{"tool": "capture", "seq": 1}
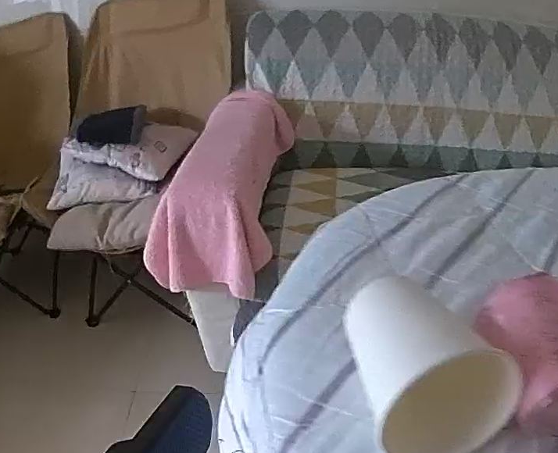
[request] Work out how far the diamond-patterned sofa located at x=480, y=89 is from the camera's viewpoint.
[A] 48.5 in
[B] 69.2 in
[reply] [A] 48.5 in
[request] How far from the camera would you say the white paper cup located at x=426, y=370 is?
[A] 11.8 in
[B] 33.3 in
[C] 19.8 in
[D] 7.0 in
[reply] [D] 7.0 in
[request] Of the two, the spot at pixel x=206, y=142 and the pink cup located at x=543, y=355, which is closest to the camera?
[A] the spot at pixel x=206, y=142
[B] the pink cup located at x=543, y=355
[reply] [B] the pink cup located at x=543, y=355
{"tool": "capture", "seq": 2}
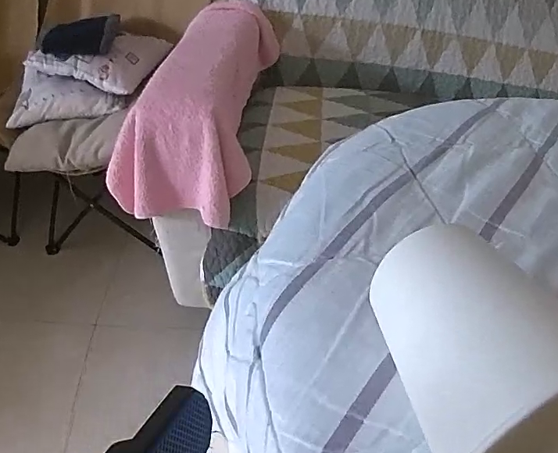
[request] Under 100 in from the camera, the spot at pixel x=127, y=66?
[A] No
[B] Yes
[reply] [B] Yes
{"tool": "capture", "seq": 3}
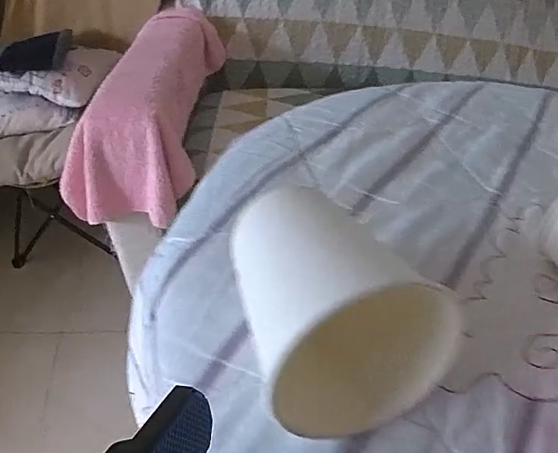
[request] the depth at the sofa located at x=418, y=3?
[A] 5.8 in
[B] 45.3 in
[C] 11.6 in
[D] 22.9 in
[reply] [B] 45.3 in
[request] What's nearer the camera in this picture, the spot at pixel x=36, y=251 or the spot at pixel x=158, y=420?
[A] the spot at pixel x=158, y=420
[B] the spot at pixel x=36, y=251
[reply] [A] the spot at pixel x=158, y=420
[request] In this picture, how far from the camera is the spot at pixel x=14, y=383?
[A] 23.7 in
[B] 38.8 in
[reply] [B] 38.8 in
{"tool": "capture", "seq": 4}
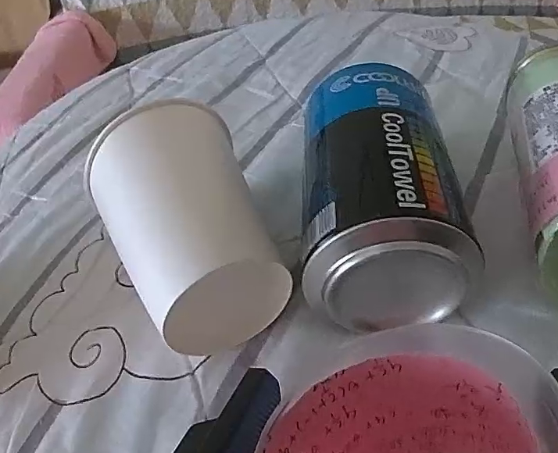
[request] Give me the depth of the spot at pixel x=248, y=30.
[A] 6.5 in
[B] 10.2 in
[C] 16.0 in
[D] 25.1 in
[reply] [C] 16.0 in
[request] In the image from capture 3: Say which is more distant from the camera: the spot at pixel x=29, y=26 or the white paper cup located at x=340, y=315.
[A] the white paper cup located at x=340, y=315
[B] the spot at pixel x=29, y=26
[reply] [B] the spot at pixel x=29, y=26
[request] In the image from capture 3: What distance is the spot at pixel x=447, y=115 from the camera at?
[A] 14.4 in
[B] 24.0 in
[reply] [A] 14.4 in
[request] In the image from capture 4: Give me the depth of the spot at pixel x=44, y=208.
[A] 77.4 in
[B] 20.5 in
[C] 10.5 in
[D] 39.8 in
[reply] [C] 10.5 in
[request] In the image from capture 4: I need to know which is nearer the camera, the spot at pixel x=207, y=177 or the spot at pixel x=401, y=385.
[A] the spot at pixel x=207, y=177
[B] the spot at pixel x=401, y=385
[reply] [B] the spot at pixel x=401, y=385
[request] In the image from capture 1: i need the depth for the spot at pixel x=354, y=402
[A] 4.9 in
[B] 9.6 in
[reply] [B] 9.6 in
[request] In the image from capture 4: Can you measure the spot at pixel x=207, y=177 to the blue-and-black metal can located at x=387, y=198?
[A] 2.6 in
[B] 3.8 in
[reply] [A] 2.6 in
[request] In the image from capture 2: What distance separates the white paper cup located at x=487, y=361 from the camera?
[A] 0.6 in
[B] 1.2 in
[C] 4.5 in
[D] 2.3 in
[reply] [C] 4.5 in
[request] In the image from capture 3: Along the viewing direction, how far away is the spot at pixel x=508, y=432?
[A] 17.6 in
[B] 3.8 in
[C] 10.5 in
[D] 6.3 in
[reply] [D] 6.3 in
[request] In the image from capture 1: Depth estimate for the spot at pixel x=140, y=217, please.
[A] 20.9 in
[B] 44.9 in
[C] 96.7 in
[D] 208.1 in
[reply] [B] 44.9 in
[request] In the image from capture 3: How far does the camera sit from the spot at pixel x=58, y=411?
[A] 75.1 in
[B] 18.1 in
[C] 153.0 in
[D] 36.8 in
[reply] [D] 36.8 in
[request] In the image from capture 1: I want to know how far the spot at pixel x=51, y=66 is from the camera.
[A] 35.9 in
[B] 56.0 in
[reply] [B] 56.0 in
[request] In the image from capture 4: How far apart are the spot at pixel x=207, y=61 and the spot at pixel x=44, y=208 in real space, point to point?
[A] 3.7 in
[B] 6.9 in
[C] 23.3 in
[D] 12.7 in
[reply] [B] 6.9 in
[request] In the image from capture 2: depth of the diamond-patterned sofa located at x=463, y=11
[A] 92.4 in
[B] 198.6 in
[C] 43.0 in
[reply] [C] 43.0 in
